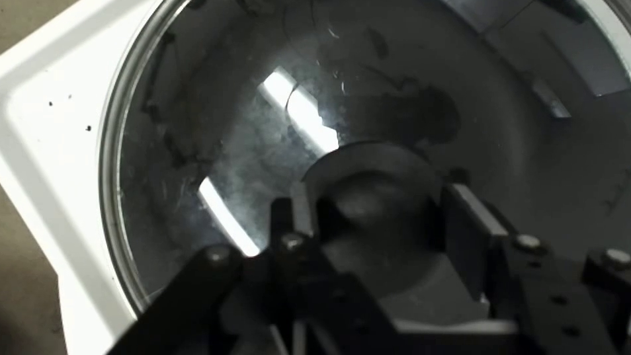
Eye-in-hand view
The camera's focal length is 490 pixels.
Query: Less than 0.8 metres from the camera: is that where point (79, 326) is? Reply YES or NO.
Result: YES.
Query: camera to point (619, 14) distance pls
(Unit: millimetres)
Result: 206 millimetres.
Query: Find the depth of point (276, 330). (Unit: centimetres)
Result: 12.2 centimetres.
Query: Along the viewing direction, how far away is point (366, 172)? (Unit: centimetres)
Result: 17.7 centimetres.
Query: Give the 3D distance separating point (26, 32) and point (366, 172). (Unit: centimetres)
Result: 111.9 centimetres.
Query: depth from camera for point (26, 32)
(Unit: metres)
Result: 1.025 metres.
